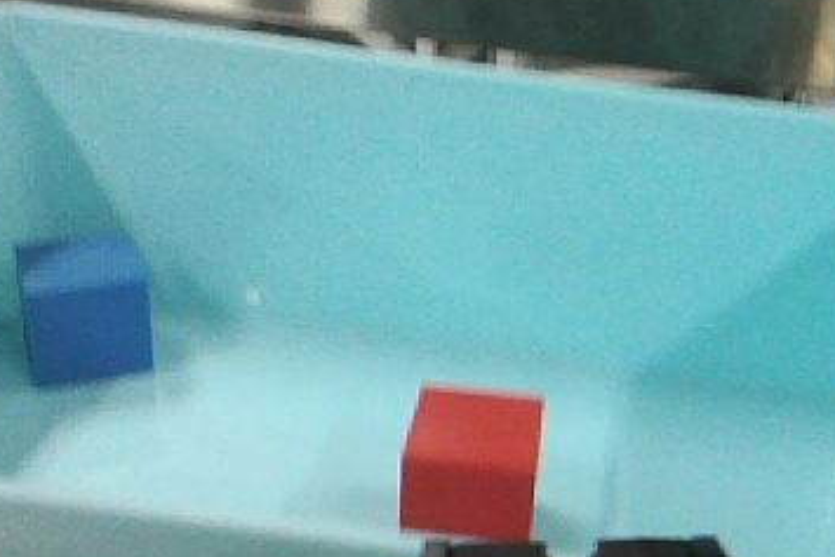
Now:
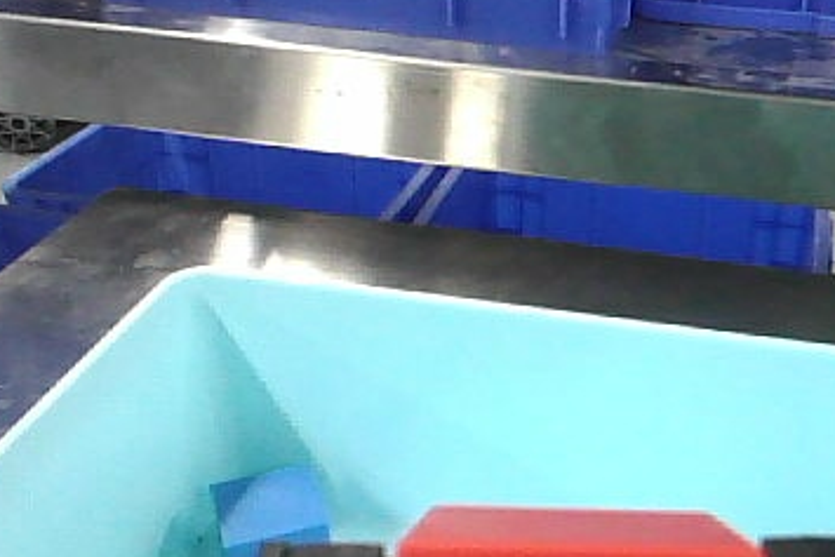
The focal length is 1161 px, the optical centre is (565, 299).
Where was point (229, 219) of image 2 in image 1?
hidden
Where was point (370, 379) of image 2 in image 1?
[200, 142]
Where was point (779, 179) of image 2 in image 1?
[635, 39]
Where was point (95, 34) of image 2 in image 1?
out of view
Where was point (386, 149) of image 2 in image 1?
out of view
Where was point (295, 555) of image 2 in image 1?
on the gripper
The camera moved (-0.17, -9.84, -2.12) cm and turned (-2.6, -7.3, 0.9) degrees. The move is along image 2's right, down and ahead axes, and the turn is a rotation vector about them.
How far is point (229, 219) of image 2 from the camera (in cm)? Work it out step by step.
Same point in image 1: hidden, so can't triangulate
Estimated depth ≈ 66.7 cm
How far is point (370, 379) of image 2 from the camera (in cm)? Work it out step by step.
Same point in image 1: (200, 142)
Lens distortion: small
With the camera's turn undone = (200, 142) rotated by (2.6, 7.3, -0.9) degrees = (352, 98)
Shift in y = 98 - 379 = -281 px
Pixels from centre = 98 - 299 = -201 px
Depth = (focal length × move down - pixels from centre × move ahead) / shift = (1161 × (-9.84) - (-201) × (-2.12)) / (-281) = (-11424.24 - 426.12) / (-281) = -11850.36 / (-281) = 42.2 cm
